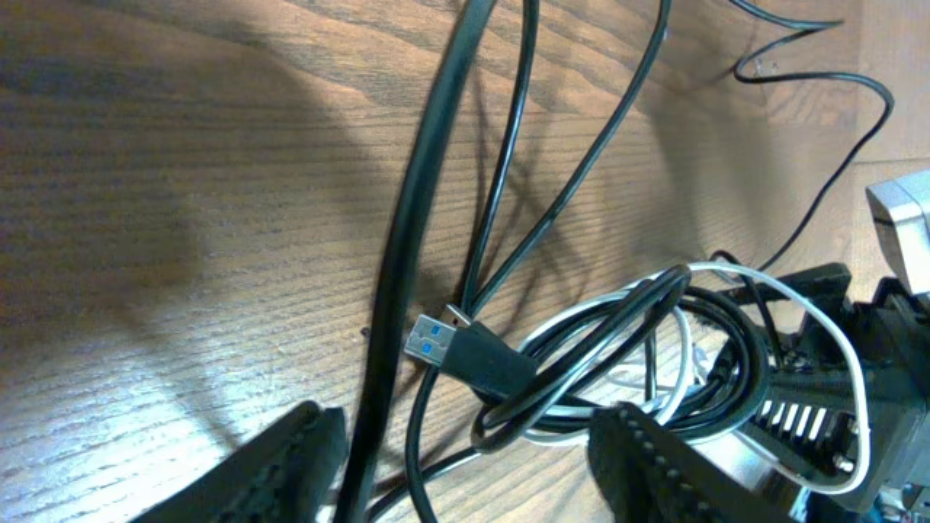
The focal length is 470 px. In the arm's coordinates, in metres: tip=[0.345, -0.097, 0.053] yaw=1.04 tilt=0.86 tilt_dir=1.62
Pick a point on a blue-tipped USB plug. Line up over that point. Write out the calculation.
Blue-tipped USB plug: pixel (433, 342)
Spot straight below the gripper: (315, 369)
Offset right in the picture ≈ 0.013 m
Offset up in the picture ≈ 0.012 m
Picture right, in the arm's axes = (cos(yaw), sin(yaw)) = (cos(1.04), sin(1.04)) = (0.506, 0.862)
Picture up, in the arm's axes = (-sin(yaw), cos(yaw)) = (-0.862, 0.506)
Move = offset right * picture right + offset up * picture up = 0.013 * (0.506, 0.862) + 0.012 * (-0.862, 0.506) = (-0.004, 0.017) m
New position = tip + move = (0.345, -0.097) + (-0.004, 0.017) = (0.341, -0.080) m
Length of the move = sqrt((-0.004)^2 + 0.017^2) = 0.017 m
Lined up before the move (within 0.02 m)? 0.017 < 0.02, so yes
